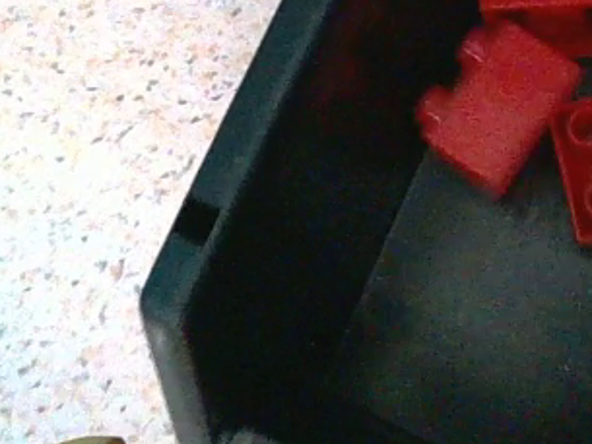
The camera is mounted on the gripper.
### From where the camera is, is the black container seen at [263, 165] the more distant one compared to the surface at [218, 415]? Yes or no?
No.

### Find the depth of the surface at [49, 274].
23.3 centimeters.

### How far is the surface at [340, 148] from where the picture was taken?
15.0 centimeters.

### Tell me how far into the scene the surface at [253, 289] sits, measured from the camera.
14.2 centimeters.

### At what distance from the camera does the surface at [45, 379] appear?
22.8 centimeters.

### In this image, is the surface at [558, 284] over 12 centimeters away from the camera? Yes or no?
Yes.

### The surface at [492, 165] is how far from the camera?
15.6 centimeters.

